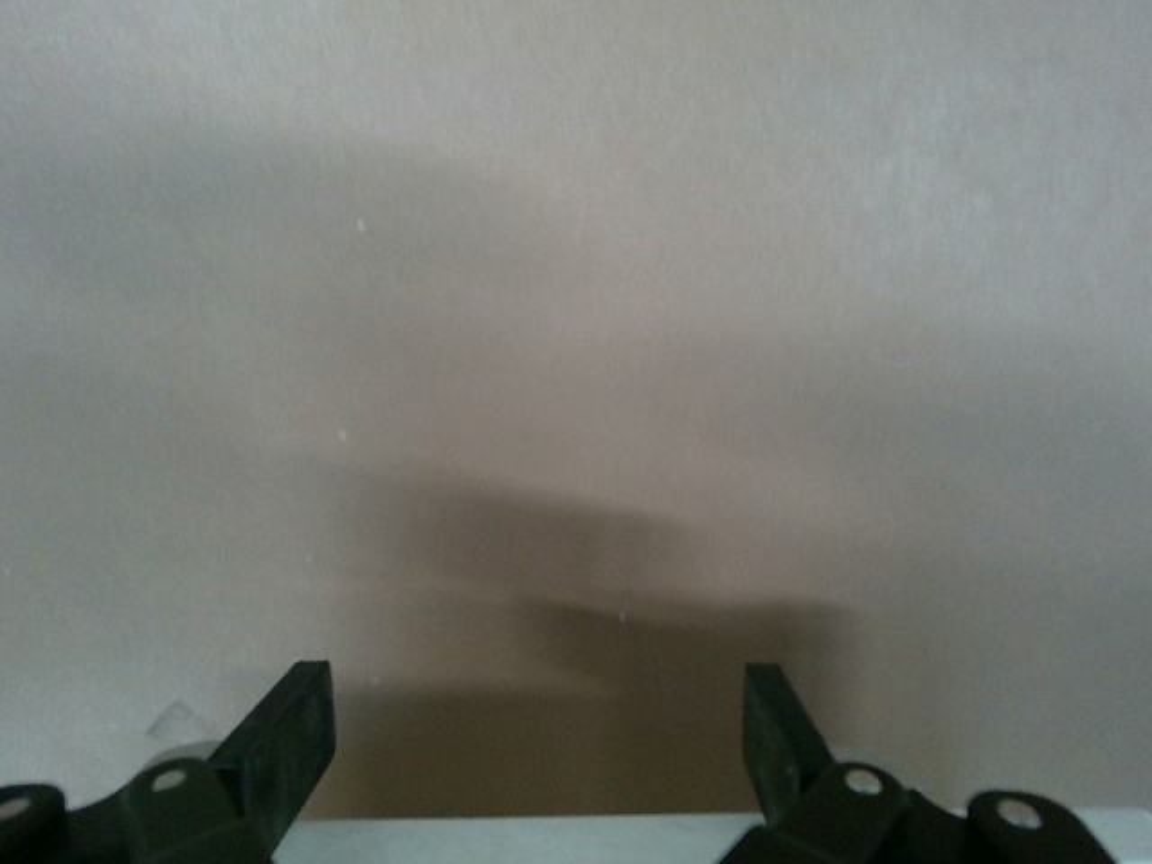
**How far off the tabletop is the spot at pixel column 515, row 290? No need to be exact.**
~0mm

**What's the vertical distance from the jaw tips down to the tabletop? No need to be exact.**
~45mm

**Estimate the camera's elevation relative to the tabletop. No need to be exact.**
~176mm

